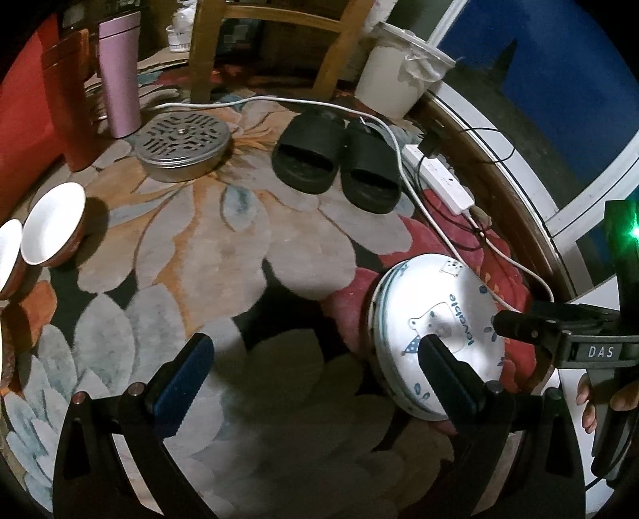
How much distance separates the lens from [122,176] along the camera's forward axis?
24.4cm

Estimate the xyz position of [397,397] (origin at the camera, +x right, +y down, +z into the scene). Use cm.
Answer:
(7.2, 12.0, 19.4)

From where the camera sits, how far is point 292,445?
18.2 cm

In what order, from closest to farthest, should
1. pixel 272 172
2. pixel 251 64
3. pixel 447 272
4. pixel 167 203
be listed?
1. pixel 167 203
2. pixel 447 272
3. pixel 272 172
4. pixel 251 64

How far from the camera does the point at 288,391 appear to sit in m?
0.21

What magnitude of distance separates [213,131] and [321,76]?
12.27 inches

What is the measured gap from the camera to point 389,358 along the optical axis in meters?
0.20

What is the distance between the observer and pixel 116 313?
0.589 feet

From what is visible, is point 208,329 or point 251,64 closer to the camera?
point 208,329

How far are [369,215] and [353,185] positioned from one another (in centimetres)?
4.9

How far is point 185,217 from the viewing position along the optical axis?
25.1cm

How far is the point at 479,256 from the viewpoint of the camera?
1.315 ft

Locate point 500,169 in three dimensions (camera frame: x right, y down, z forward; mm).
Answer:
(465, -245, 463)

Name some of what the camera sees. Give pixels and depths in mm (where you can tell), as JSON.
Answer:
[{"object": "pink tumbler", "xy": [119, 76]}, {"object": "white power strip", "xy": [439, 179], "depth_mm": 427}, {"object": "white bucket", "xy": [399, 68], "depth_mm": 426}, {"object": "perforated metal tin", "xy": [183, 143], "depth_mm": 256}]

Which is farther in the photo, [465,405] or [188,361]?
[188,361]

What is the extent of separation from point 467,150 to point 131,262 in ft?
2.42

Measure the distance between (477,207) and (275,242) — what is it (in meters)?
0.52

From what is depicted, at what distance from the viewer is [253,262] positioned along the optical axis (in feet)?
0.84
